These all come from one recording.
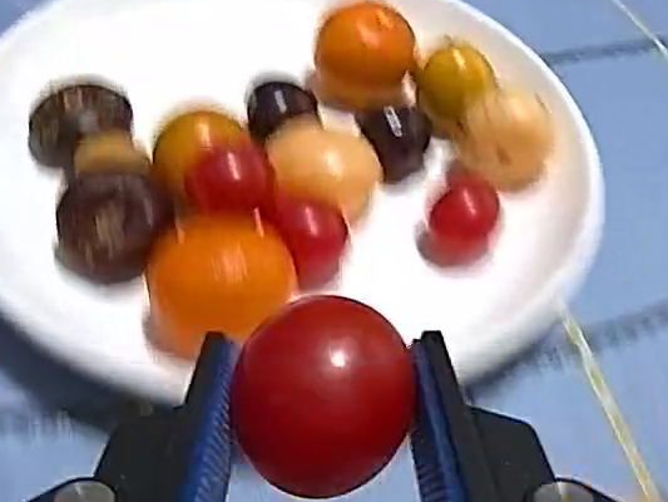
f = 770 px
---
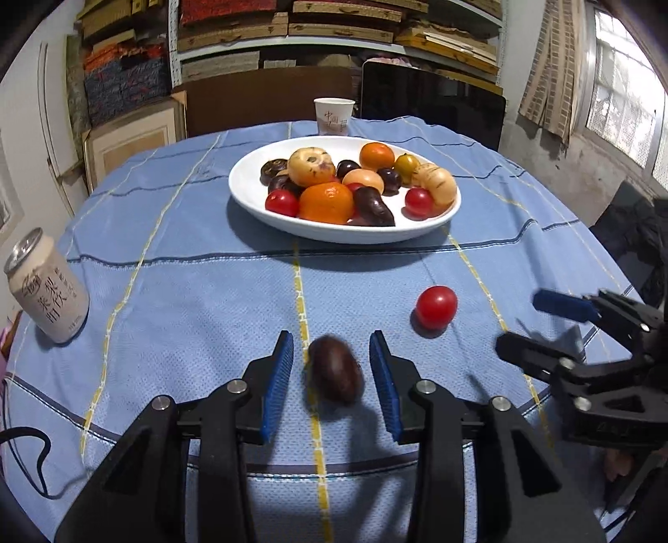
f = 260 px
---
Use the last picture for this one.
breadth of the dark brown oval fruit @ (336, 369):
25 mm.
